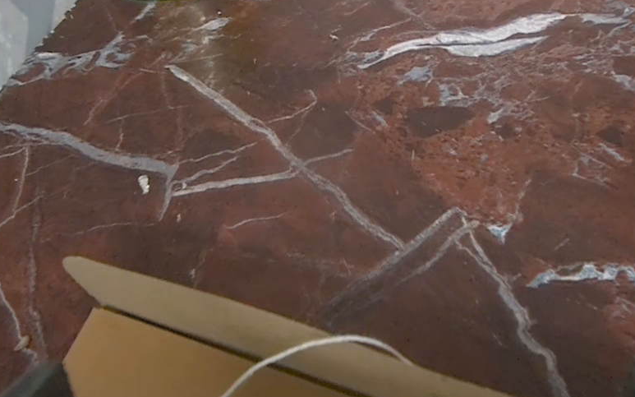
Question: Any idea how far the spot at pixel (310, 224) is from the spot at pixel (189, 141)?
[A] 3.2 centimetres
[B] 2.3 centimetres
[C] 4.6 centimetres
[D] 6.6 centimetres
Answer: [D]

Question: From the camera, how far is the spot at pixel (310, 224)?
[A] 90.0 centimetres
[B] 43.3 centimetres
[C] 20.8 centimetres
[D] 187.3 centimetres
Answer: [C]

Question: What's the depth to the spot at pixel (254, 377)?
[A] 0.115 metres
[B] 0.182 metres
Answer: [B]

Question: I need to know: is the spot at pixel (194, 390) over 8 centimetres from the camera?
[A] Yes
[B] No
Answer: [A]

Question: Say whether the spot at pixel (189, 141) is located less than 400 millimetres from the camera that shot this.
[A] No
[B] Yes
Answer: [B]

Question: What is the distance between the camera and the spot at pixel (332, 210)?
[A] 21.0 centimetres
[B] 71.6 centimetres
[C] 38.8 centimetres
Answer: [A]

